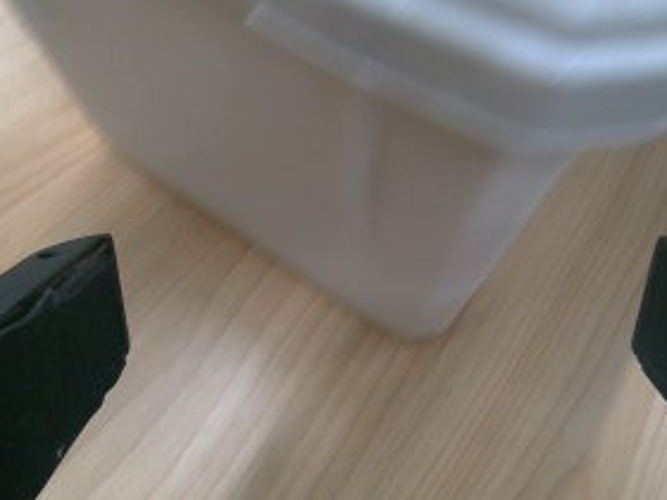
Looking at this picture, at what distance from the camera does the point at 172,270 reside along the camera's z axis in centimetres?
18.6

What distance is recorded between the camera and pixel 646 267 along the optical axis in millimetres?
187

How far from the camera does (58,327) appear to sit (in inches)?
2.73

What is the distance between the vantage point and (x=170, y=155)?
0.167 meters

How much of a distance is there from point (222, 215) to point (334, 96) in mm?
95

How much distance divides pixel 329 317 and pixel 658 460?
113 millimetres

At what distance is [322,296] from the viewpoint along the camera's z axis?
0.594 feet

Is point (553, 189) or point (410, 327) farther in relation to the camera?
point (553, 189)

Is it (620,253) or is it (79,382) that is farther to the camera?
(620,253)

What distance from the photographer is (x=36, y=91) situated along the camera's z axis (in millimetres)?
224

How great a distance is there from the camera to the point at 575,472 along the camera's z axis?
15.5cm

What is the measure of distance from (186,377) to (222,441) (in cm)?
2.4

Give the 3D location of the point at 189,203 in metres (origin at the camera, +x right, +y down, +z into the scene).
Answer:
(-0.054, -0.018, 0.198)

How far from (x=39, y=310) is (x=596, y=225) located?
19.0 cm

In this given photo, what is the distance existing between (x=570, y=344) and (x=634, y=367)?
0.022 metres

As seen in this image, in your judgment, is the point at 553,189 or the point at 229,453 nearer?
the point at 229,453

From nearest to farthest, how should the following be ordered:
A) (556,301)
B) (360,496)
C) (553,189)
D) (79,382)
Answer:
(79,382)
(360,496)
(556,301)
(553,189)

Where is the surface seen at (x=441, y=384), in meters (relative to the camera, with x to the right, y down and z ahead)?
(0.036, 0.044, 0.167)

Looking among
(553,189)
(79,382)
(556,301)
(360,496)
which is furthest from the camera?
(553,189)

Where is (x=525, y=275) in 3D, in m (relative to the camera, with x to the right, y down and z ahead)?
(0.070, 0.009, 0.185)

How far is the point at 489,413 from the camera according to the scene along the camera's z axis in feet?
0.535

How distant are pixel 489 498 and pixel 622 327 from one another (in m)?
0.076

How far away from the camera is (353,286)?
0.522 feet
